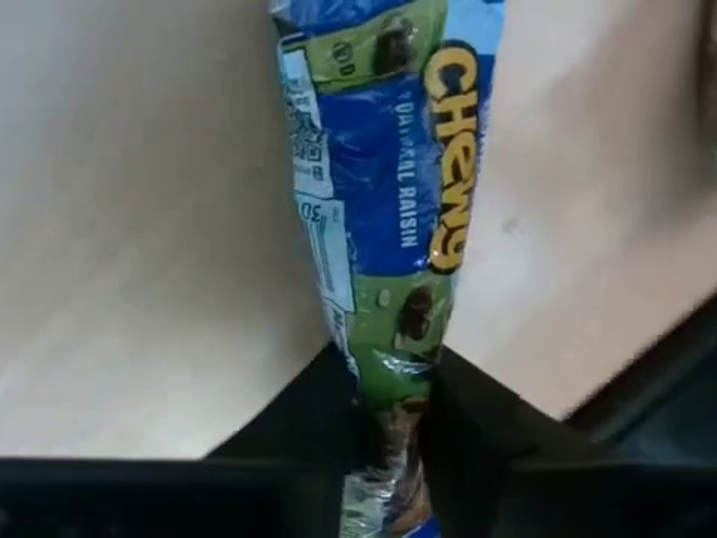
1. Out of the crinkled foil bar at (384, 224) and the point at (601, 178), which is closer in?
The crinkled foil bar at (384, 224), it seems.
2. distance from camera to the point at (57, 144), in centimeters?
Depth: 7.9 cm.
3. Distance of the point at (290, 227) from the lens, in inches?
Roughly 3.9 in from the viewpoint.
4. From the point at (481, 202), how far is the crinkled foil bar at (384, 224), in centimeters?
Looks like 5.3 cm.
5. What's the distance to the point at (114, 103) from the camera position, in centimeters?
7.9 cm or so.
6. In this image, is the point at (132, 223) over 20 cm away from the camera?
nope
